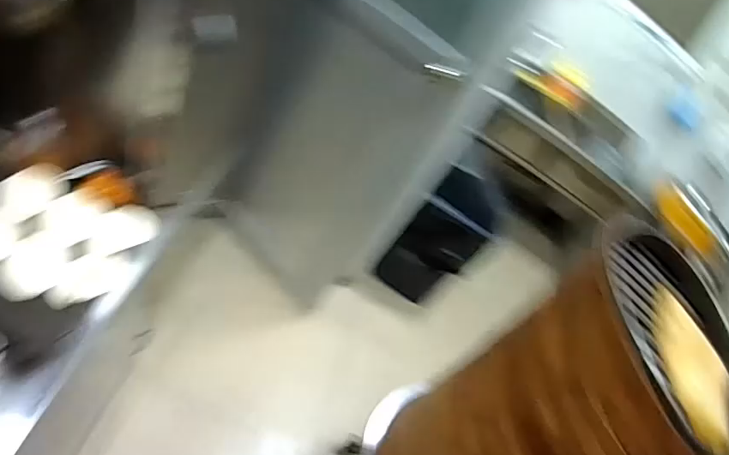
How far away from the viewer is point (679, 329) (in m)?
0.753

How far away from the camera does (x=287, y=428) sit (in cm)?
161.5

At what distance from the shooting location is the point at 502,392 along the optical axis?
2.736 feet

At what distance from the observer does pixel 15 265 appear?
67.9 cm

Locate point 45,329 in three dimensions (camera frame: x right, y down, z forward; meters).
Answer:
(-0.473, 0.145, 0.677)

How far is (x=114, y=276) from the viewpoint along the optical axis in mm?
757

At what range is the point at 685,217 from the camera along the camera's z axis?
2.225 metres

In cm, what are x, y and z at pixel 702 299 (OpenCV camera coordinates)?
(68.6, 10.4, 89.0)

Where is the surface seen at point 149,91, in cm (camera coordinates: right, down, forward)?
(-35.6, -24.5, 84.1)

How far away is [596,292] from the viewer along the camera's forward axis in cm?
69.4

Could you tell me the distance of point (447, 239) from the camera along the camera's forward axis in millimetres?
1985

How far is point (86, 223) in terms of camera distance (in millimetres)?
787
